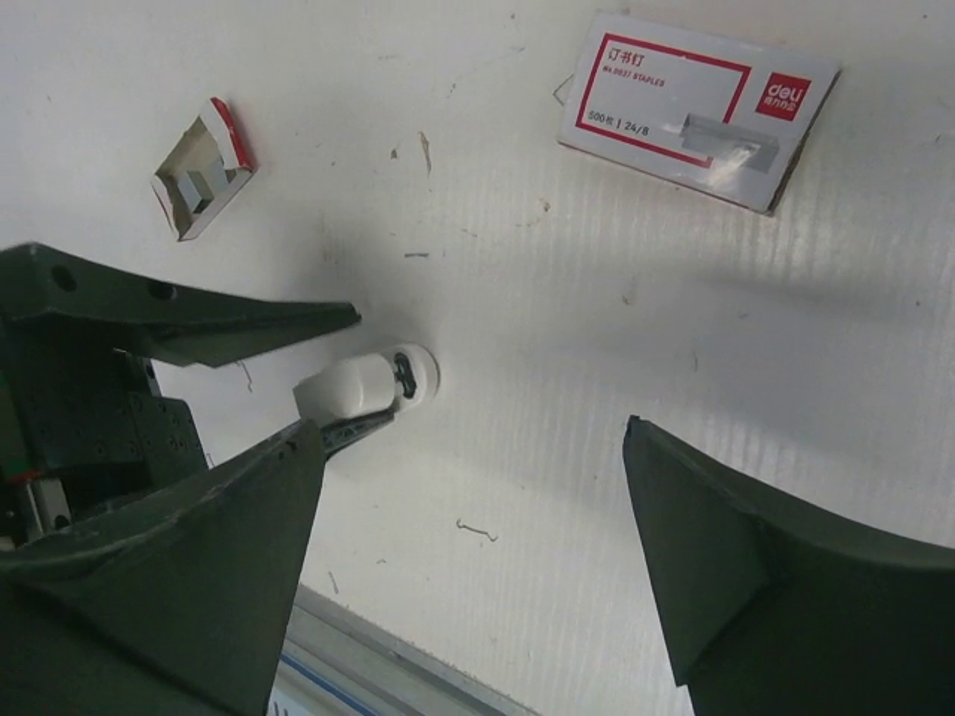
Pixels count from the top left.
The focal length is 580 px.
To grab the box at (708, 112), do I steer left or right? Going by the photo, right.
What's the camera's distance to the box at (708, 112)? It's 6.2 inches away.
